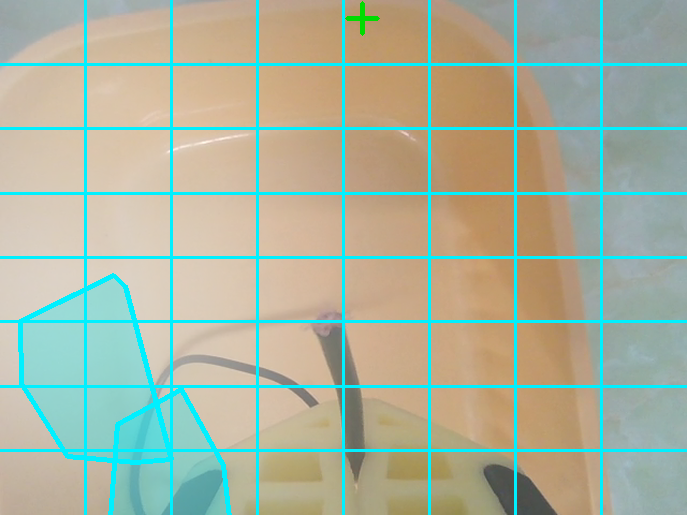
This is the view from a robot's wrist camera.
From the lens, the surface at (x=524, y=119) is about 0.113 meters away.
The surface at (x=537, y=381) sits 0.131 meters from the camera.
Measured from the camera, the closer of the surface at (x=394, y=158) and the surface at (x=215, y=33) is the surface at (x=215, y=33).
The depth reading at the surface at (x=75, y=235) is 0.139 meters.
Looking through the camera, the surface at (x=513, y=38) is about 0.178 meters away.
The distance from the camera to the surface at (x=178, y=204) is 0.168 meters.
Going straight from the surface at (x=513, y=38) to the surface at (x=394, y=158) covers 0.076 meters.
